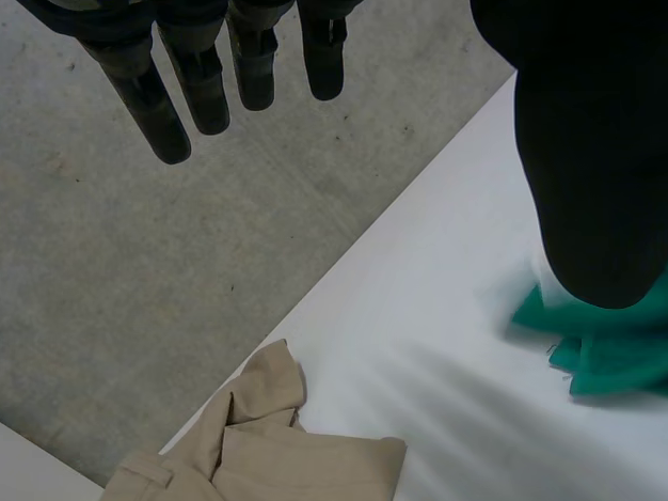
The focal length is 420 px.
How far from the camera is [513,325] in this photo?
309 mm

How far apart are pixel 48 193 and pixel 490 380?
0.632 metres

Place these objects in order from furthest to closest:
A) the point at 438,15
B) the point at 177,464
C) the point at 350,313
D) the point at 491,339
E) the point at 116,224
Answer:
the point at 438,15 → the point at 116,224 → the point at 350,313 → the point at 177,464 → the point at 491,339

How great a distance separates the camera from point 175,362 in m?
0.673

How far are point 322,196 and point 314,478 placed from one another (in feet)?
1.617

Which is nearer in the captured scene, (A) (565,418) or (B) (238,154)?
(A) (565,418)

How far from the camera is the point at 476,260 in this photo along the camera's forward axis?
40.9 centimetres

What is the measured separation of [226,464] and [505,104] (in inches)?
26.90

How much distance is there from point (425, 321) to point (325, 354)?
0.148 metres

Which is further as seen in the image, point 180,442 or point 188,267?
point 188,267

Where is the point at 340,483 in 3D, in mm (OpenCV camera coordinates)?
(5, 167, 297)

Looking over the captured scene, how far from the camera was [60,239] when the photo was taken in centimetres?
61.1

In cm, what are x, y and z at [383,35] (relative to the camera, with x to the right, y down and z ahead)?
(8.8, -38.2, 74.6)

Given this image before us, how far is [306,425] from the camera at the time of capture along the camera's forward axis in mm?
401

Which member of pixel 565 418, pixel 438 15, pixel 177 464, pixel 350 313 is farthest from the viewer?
pixel 438 15

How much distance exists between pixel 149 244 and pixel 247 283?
16.3 centimetres

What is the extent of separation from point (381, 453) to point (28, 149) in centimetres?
62.3

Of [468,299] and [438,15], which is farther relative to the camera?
[438,15]

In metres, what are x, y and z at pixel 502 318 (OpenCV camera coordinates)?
(0.130, 0.053, 0.322)

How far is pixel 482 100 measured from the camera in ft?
2.688

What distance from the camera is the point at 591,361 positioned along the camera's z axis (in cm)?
23.5

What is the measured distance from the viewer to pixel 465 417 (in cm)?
27.7

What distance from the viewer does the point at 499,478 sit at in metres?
0.228
